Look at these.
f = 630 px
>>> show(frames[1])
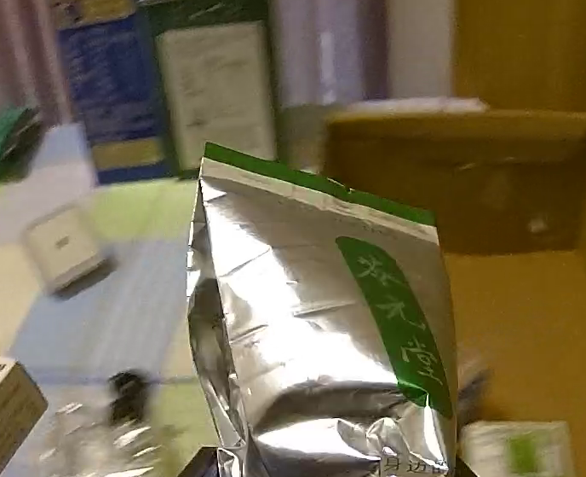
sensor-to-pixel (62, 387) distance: 44.7 centimetres
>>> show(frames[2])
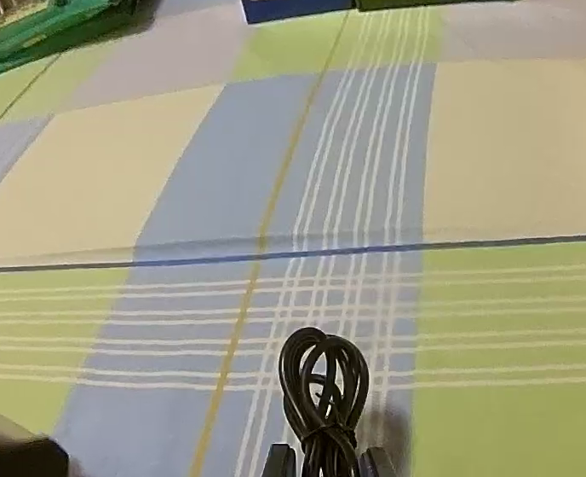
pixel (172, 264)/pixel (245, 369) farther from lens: pixel (172, 264)
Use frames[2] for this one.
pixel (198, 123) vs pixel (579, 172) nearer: pixel (579, 172)
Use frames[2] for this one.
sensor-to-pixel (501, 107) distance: 34.7 centimetres
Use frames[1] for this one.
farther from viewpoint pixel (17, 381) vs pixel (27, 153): pixel (27, 153)
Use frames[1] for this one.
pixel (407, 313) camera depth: 12.7 centimetres
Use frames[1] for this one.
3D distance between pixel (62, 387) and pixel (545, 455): 33.9 centimetres
